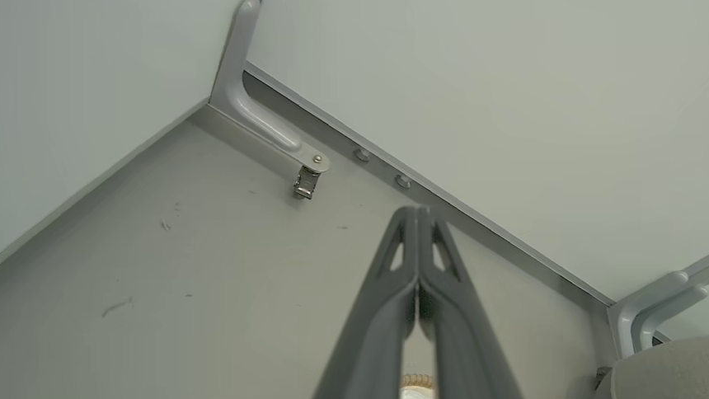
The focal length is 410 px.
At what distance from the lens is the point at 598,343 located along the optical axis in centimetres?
78.8

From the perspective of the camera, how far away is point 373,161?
31.62 inches

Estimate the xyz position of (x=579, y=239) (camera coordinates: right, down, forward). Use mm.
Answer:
(425, 76, 716)

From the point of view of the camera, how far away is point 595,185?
637 millimetres

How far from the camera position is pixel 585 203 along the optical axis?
2.183 ft

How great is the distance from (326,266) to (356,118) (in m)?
0.255

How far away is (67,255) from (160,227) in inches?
3.85

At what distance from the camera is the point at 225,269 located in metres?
0.535

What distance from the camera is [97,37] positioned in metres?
0.314

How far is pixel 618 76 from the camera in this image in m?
0.522

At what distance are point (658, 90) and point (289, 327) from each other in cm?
60.2

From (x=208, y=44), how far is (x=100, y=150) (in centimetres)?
16.4

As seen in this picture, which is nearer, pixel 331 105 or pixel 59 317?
pixel 59 317

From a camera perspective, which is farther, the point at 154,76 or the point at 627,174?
the point at 627,174

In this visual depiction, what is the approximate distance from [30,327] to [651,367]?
76.8 centimetres

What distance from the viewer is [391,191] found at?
775 mm

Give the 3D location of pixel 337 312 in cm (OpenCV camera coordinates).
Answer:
(-2.2, 15.7, 57.1)

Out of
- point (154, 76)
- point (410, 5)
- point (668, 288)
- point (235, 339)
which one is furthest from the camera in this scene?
point (668, 288)

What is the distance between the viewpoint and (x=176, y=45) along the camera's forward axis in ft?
1.391

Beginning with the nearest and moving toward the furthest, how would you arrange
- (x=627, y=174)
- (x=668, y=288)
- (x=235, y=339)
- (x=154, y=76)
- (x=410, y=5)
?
1. (x=154, y=76)
2. (x=235, y=339)
3. (x=410, y=5)
4. (x=627, y=174)
5. (x=668, y=288)

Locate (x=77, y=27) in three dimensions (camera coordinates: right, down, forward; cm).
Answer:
(-18.8, -11.8, 29.1)

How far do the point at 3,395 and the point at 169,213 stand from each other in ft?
0.790

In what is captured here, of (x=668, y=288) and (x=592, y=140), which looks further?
(x=668, y=288)
